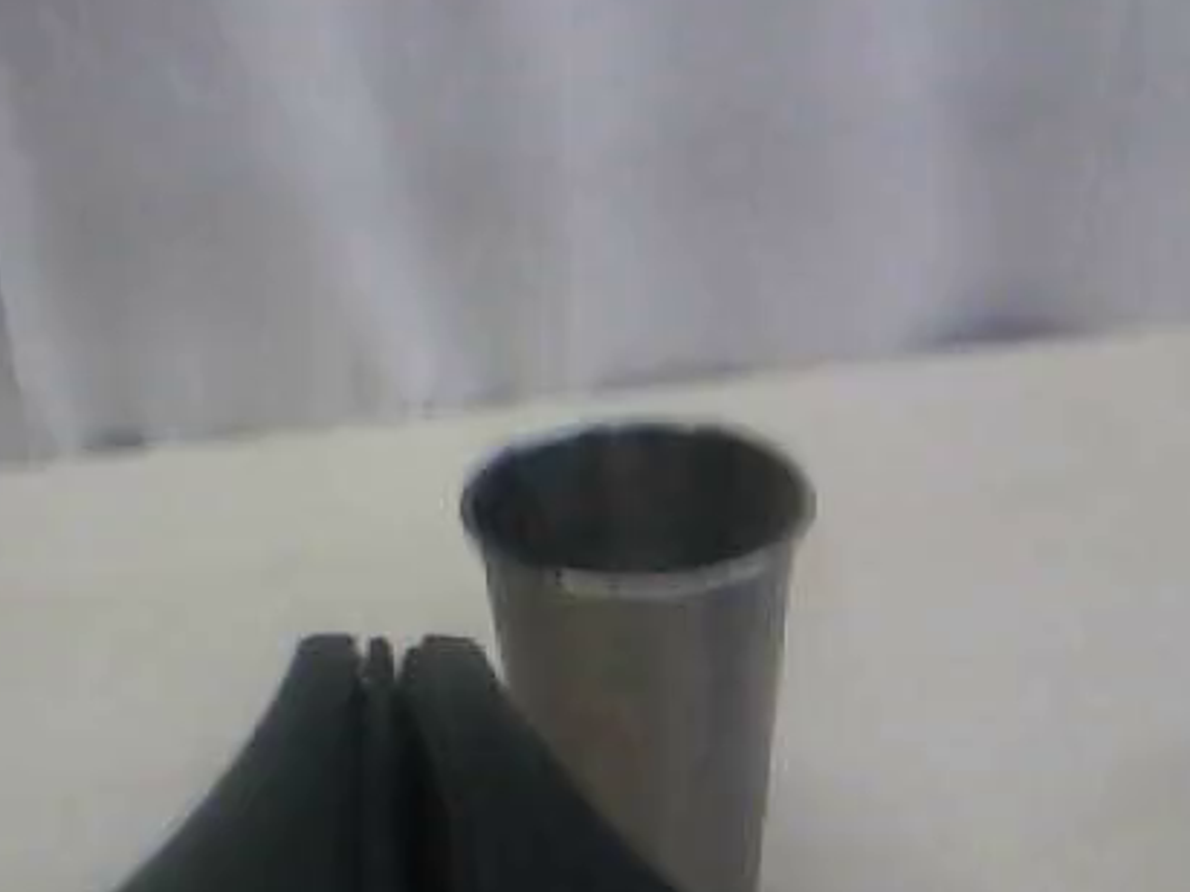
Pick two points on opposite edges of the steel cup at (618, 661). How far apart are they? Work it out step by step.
Actual size ≈ 7.3 cm
Endpoints: (499, 644), (777, 684)
Size in pixels = √((777 − 499)² + (684 − 644)²) = 281 px
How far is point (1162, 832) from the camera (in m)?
0.406
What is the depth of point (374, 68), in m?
0.647
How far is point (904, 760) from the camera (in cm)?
44.4
